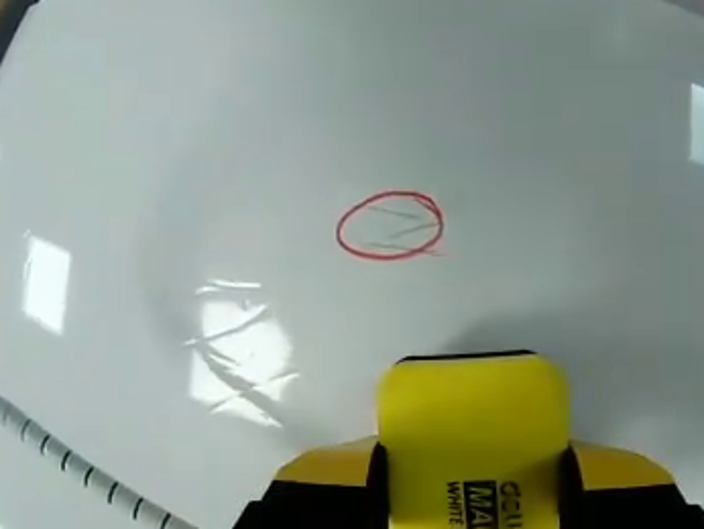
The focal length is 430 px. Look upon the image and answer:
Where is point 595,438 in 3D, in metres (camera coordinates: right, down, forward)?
(0.089, 0.069, 0.135)

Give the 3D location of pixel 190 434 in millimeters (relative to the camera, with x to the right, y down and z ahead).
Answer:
(-78, 74, 175)

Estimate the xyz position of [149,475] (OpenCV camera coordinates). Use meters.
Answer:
(-0.109, 0.101, 0.180)

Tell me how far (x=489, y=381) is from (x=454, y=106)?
0.366 ft

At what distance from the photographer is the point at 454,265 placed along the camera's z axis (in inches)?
6.03

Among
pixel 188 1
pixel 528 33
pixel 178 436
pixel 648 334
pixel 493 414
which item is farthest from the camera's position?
pixel 188 1

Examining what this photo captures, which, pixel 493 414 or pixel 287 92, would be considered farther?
pixel 287 92

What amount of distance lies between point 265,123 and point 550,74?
12.2 cm

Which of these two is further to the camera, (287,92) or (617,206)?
(287,92)

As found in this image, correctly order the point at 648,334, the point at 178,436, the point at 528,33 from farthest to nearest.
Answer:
the point at 178,436 → the point at 528,33 → the point at 648,334

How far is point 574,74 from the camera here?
0.147 m

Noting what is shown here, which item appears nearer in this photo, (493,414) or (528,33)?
(493,414)

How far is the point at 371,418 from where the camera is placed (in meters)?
0.156

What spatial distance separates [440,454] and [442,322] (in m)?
0.067

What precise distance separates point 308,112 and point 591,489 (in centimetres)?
16.4

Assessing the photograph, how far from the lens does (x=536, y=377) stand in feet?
0.295

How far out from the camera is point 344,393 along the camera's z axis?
15.9cm

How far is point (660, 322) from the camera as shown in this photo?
0.433ft

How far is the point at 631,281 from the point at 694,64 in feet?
0.369

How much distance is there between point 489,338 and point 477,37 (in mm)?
125

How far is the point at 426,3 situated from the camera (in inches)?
6.52

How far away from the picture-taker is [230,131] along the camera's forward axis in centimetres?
18.1

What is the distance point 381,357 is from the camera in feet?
0.515
